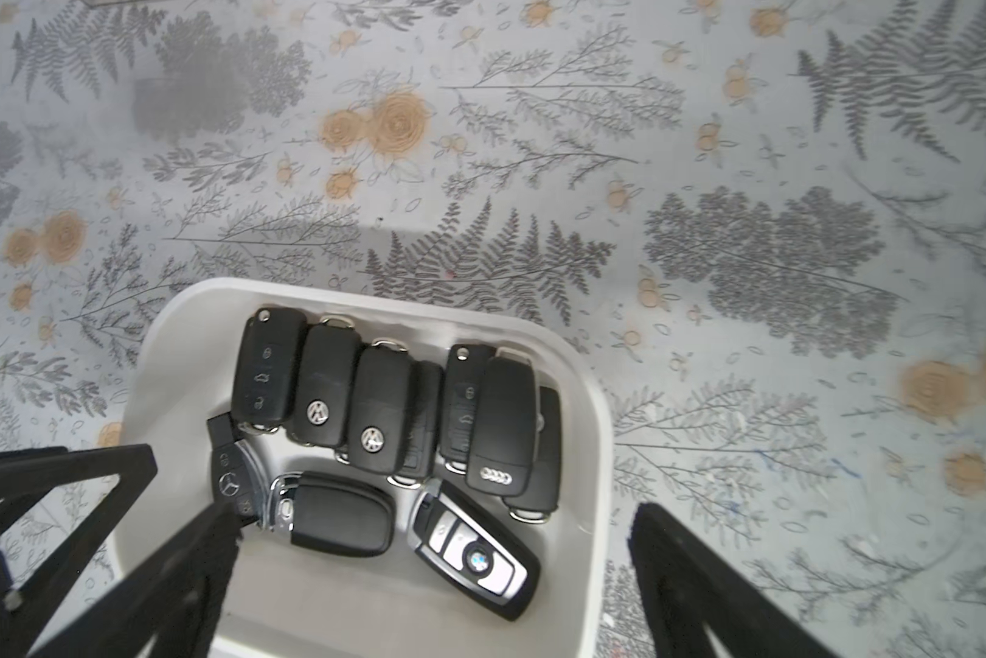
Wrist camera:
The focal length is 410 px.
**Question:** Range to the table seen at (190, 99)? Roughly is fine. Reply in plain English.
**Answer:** Maybe 32 cm.

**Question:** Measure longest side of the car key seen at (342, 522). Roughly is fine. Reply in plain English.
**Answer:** 8 cm.

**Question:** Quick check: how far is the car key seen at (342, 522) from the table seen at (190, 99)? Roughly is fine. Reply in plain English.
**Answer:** ~31 cm

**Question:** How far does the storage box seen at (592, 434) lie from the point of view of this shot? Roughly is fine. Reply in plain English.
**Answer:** Approximately 19 cm.

